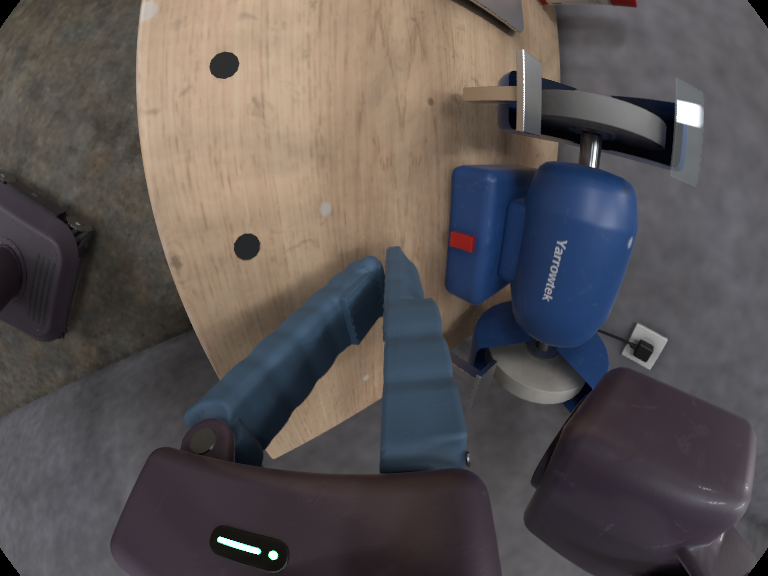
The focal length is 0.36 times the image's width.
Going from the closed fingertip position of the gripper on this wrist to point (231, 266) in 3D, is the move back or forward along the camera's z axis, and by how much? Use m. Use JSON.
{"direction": "back", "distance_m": 0.027}

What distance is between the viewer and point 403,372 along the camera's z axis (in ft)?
0.271

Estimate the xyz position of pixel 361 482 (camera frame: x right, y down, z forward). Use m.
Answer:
(-0.005, 0.040, 0.048)

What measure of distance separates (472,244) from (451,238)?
0.024 meters

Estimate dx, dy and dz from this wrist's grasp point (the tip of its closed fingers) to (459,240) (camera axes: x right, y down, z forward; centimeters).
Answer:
(7.3, -3.6, 7.9)

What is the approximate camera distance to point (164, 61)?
0.083 metres

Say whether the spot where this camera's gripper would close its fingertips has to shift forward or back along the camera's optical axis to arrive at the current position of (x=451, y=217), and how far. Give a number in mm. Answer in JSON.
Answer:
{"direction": "forward", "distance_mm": 85}

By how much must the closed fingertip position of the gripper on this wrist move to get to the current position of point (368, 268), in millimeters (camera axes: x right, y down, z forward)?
(-12, 0, -33)

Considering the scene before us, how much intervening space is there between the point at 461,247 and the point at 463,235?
13 mm

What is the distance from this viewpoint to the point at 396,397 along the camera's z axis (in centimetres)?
7.4

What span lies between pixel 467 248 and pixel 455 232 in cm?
2.0

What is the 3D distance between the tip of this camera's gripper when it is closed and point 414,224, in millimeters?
86

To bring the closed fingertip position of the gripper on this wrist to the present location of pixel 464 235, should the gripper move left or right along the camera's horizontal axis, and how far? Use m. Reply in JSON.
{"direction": "right", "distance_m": 0.076}

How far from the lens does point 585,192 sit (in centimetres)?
17.3

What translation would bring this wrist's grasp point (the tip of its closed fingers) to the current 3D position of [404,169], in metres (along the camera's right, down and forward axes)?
(0.014, -0.091, 0.033)

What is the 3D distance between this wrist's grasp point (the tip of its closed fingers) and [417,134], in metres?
0.128

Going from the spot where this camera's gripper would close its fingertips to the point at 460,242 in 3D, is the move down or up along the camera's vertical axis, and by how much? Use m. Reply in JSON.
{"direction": "up", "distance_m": 0.034}

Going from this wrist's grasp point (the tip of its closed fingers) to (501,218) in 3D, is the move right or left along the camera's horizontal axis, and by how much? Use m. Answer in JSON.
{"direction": "right", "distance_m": 0.113}

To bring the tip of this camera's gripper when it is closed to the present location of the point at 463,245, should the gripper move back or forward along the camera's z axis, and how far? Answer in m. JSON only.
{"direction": "forward", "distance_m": 0.078}

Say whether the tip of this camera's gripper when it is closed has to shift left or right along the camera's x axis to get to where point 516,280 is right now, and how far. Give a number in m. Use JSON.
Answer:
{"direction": "right", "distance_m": 0.133}
